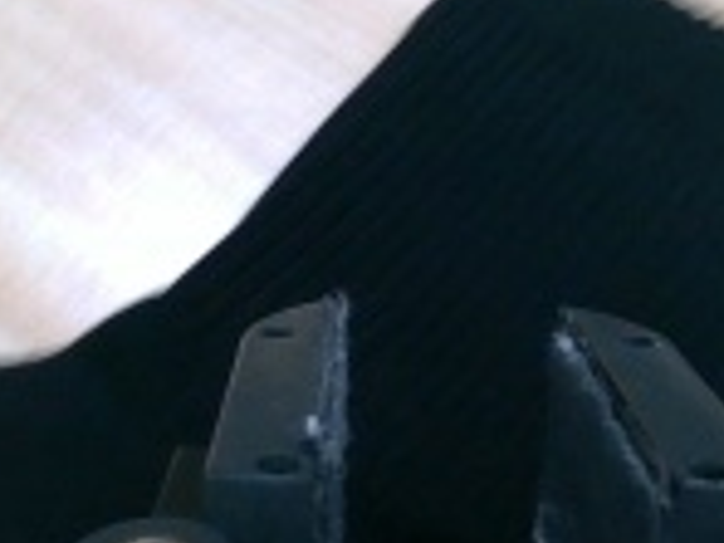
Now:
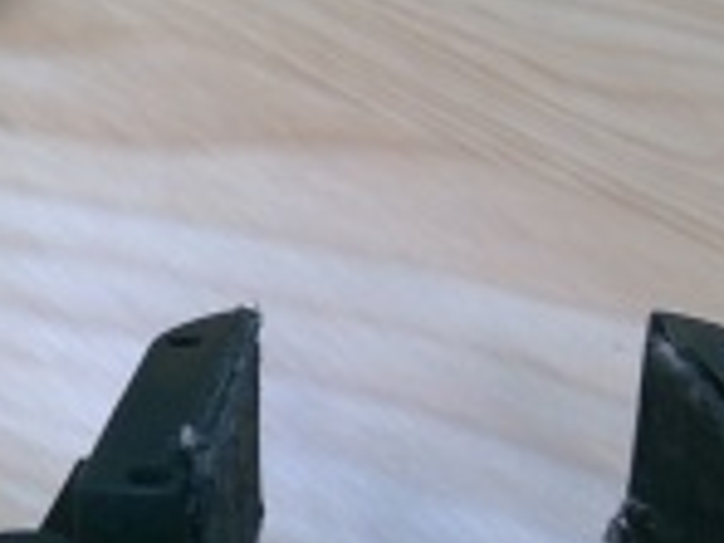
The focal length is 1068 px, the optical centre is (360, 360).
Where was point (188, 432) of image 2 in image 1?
on the gripper
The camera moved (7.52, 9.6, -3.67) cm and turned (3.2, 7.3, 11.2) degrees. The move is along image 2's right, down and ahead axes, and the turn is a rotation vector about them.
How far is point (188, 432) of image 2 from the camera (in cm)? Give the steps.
Match in image 1: it moves with the camera, so can't triangulate
Estimated depth ≈ 7.8 cm
